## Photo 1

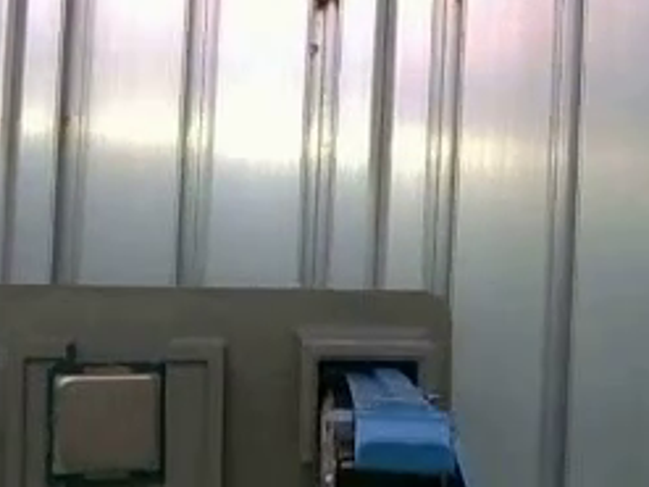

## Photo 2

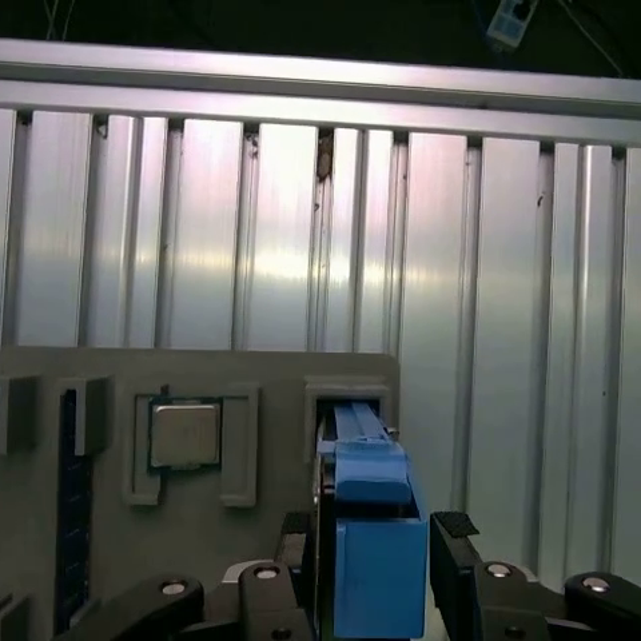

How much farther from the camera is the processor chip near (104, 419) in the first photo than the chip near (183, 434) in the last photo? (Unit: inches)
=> 2.3 inches
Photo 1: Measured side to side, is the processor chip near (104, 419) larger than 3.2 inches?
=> No
